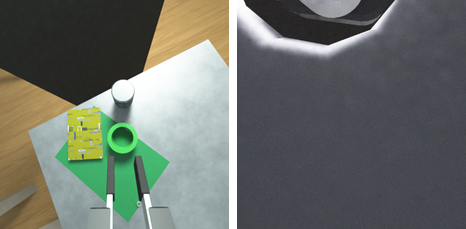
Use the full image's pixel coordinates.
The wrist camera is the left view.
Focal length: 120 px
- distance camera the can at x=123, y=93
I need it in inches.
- 13.9 inches
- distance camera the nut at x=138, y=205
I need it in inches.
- 15.9 inches
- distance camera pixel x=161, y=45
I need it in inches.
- 58.0 inches
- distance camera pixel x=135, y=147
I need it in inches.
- 17.1 inches
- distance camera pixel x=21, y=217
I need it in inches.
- 53.2 inches
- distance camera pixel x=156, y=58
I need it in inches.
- 57.3 inches
